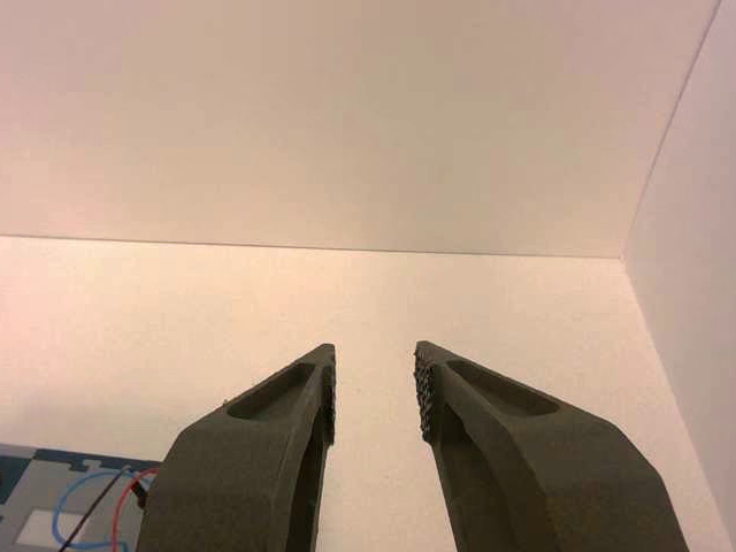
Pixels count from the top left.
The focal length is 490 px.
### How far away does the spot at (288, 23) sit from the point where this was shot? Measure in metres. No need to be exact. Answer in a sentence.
From the viewpoint of this photo, the spot at (288, 23) is 0.50 m away.

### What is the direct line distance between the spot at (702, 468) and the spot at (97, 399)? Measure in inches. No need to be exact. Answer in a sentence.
The direct distance between the spot at (702, 468) and the spot at (97, 399) works out to 25 in.

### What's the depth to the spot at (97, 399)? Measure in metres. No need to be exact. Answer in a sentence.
Along the camera's viewing axis, the spot at (97, 399) is 0.54 m out.

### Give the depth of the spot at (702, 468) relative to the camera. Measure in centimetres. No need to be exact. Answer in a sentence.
Looking through the camera, the spot at (702, 468) is about 48 cm away.

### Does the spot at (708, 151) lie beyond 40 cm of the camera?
yes

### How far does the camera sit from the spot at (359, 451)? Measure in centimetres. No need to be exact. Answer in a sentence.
In this image, the depth of the spot at (359, 451) is roughly 50 cm.

